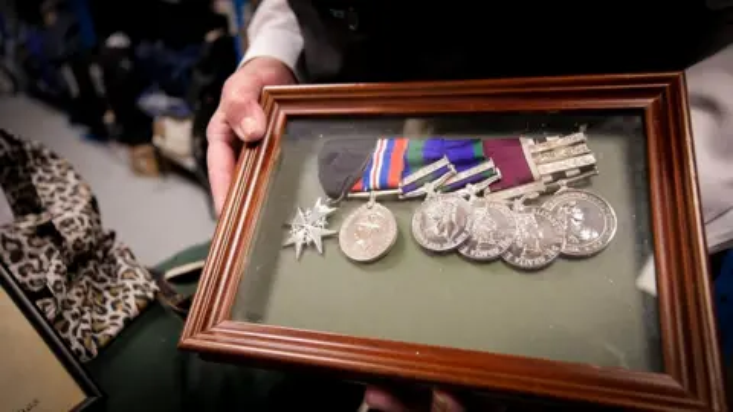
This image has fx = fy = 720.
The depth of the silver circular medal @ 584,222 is thirty-eight centimetres.
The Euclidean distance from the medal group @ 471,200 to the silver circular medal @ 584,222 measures six centimetres.
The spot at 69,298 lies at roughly fifty-two centimetres from the camera.
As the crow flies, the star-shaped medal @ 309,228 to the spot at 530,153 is thirteen centimetres.
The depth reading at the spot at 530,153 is forty centimetres.
